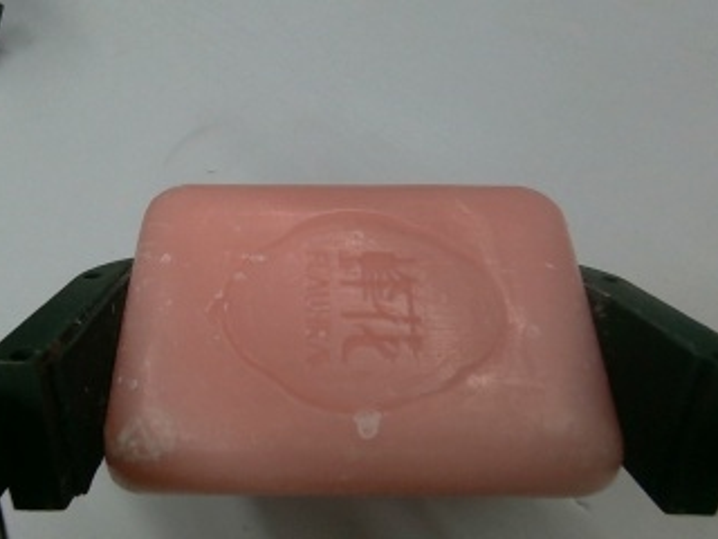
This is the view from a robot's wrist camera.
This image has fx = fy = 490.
- Measure the width of the pink soap from the image. (Unit: cm) No need to be exact.
- Roughly 5 centimeters.
- Work out how long the pink soap is. (Unit: cm) No need to be exact.
- I make the pink soap about 7 centimeters.
- What's the distance from my viewpoint to the pink soap (cm)? No need to be exact.
- 7 centimeters or so.
